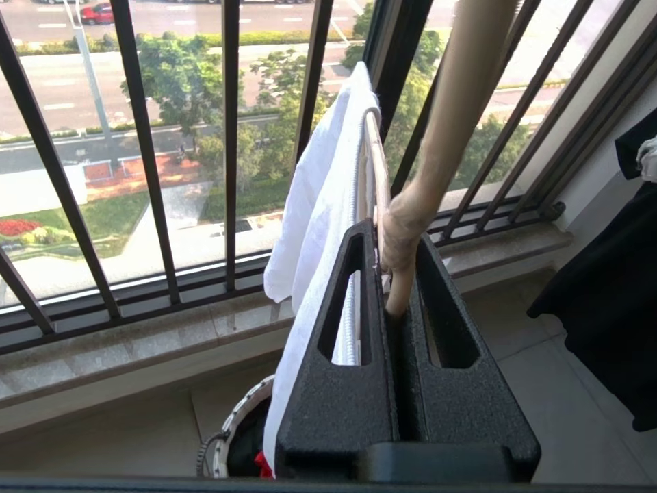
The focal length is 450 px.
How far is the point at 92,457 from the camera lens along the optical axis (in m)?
0.921

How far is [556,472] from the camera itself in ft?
3.804

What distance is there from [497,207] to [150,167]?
89.9 cm

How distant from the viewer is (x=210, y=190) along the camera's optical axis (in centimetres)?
71.6

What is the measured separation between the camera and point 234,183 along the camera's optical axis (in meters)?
0.698

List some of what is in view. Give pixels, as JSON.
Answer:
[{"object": "thin cream hanger", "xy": [446, 129]}]

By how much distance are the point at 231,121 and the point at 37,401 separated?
2.069 feet

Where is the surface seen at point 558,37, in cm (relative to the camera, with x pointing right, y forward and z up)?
(42.4, 80.5, 38.4)

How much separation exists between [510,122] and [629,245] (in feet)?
1.176

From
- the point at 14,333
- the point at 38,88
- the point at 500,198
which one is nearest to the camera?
the point at 38,88

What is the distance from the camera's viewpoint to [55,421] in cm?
88.4

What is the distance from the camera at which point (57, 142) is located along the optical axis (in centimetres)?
54.3

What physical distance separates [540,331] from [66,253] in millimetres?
1289

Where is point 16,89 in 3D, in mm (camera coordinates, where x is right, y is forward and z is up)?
(-319, 473, 161)

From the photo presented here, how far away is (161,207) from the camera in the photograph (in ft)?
2.213

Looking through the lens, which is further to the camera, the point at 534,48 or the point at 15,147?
the point at 534,48

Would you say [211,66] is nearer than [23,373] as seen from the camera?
Yes

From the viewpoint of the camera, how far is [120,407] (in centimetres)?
97.1
